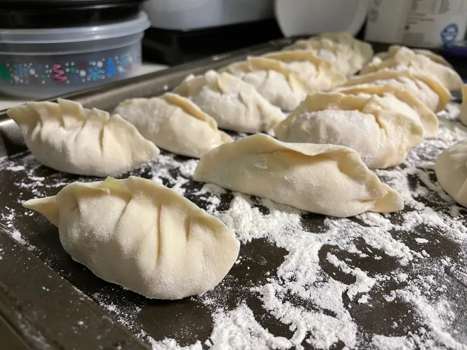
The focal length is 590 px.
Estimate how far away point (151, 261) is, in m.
0.21
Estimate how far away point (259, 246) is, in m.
0.24
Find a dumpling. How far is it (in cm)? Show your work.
Position in the image: (141, 236)
Endpoints: (24, 202), (231, 265)
Apparent size = √((231 - 24)² + (265 - 202)²) = 216 px
True size ≈ 8.0 cm
Distance from the camera = focal length · true size / apparent size = 590 · 8.0 / 216 = 21.9 cm
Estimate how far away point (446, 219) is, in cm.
25.5
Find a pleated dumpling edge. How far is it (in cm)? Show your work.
Position in the image: (298, 176)
Endpoints: (202, 157), (400, 196)
Apparent size = √((400 - 202)² + (196 - 157)²) = 202 px
True size ≈ 8.8 cm
Distance from the camera = focal length · true size / apparent size = 590 · 8.8 / 202 = 25.7 cm
